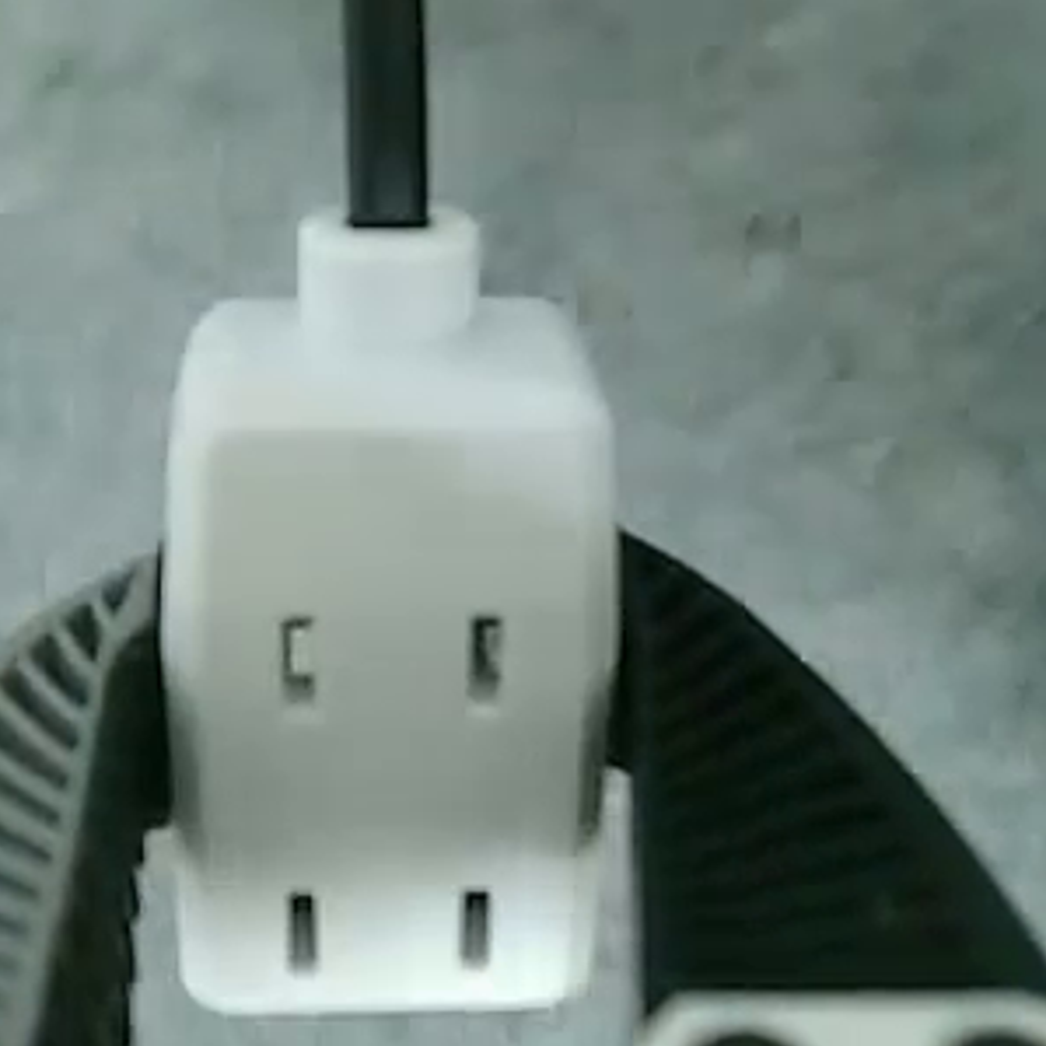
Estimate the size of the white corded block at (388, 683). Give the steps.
True span ≈ 5.7 cm
Opposite edges: (388, 232), (388, 1009)
Span in the image = 1009 - 232 = 777 px
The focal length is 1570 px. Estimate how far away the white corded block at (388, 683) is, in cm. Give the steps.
Depth = focal length · true span / span in the image = 1570 · 5.7 / 777 = 11.5 cm
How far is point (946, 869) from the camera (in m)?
0.089
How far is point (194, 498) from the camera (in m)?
0.108
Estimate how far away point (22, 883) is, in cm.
8.9
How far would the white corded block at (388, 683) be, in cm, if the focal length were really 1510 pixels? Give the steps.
Depth = focal length · true span / span in the image = 1510 · 5.7 / 777 = 11.1 cm
